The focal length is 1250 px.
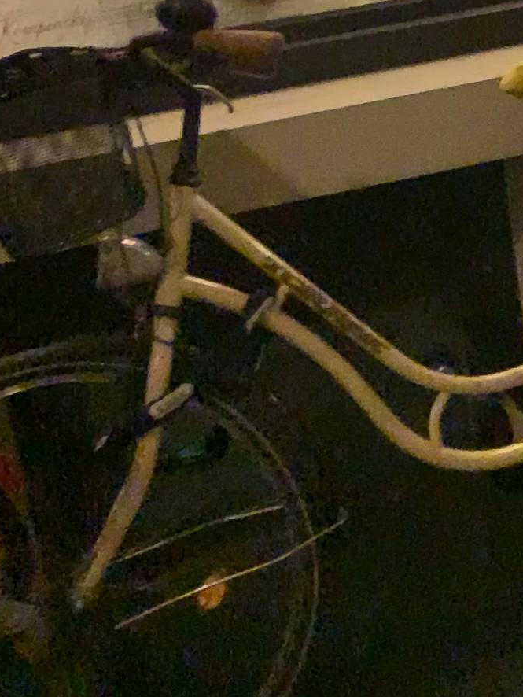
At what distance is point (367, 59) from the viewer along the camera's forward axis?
219 cm

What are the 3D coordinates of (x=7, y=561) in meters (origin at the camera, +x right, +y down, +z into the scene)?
(-0.42, 0.35, 2.17)

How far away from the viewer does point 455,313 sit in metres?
2.46

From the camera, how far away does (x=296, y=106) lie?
2.03m

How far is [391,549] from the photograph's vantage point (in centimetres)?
233

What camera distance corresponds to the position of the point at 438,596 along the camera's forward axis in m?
2.20

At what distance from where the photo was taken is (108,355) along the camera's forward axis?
1.88m

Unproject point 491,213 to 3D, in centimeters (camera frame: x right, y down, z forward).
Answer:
(43, -25, 233)

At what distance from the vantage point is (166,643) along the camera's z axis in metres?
1.95

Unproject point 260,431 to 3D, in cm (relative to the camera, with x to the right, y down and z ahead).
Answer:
(0, 12, 193)

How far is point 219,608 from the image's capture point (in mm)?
1971

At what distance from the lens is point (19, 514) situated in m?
2.01
